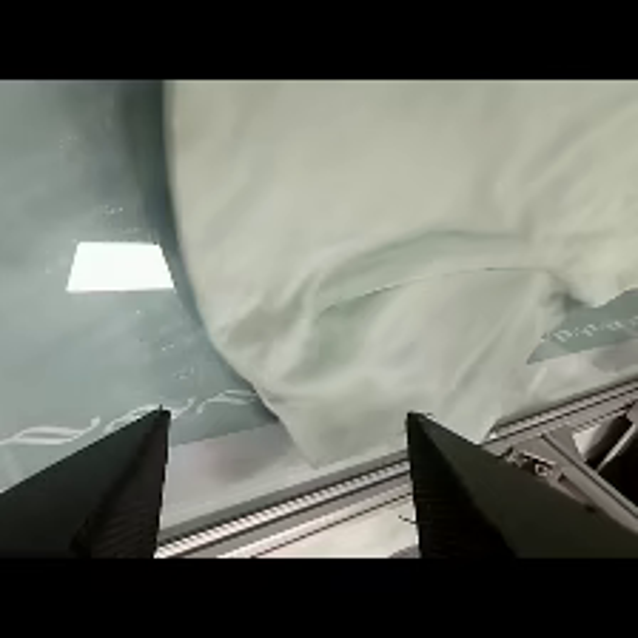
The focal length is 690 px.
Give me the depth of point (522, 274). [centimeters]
34.6 cm
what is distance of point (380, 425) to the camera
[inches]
13.7 in
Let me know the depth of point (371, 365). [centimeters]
30.5 cm
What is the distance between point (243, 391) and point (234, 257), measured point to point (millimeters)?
65 mm
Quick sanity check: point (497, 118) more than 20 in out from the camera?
no
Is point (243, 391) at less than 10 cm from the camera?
no
